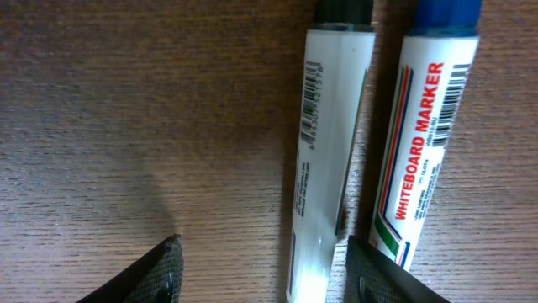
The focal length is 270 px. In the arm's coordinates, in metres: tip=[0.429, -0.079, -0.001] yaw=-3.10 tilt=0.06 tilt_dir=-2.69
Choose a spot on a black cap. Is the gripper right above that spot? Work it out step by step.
Black cap: pixel (356, 13)
Where the gripper would land: (265, 236)
Gap right in the image ~ 0.020 m
Gap up in the image ~ 0.074 m
Image right, in the arm's axes = (cos(yaw), sin(yaw)) = (cos(-3.10), sin(-3.10)) = (-0.999, -0.042)
Image up, in the arm's axes = (-sin(yaw), cos(yaw)) = (0.042, -0.999)
Move = gap right * image right + gap up * image up = 0.020 * (-0.999, -0.042) + 0.074 * (0.042, -0.999) = (-0.017, -0.075) m
Goal = tip + move = (0.429, -0.079) + (-0.017, -0.075) = (0.412, -0.154) m
Length of the move = sqrt((-0.017)**2 + (-0.075)**2) = 0.077 m
Lined up (within 0.02 m)? 0.077 >= 0.02, so no
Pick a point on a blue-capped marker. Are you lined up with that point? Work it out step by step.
Blue-capped marker: pixel (440, 46)
Where the gripper would land: (265, 236)
Gap right in the image ~ 0.039 m
Gap up in the image ~ 0.067 m
Image right, in the arm's axes = (cos(yaw), sin(yaw)) = (cos(-3.10), sin(-3.10)) = (-0.999, -0.042)
Image up, in the arm's axes = (-sin(yaw), cos(yaw)) = (0.042, -0.999)
Move = gap right * image right + gap up * image up = 0.039 * (-0.999, -0.042) + 0.067 * (0.042, -0.999) = (-0.036, -0.069) m
Goal = tip + move = (0.429, -0.079) + (-0.036, -0.069) = (0.393, -0.148) m
Length of the move = sqrt((-0.036)**2 + (-0.069)**2) = 0.078 m
Lined up (within 0.02 m)? 0.078 >= 0.02, so no
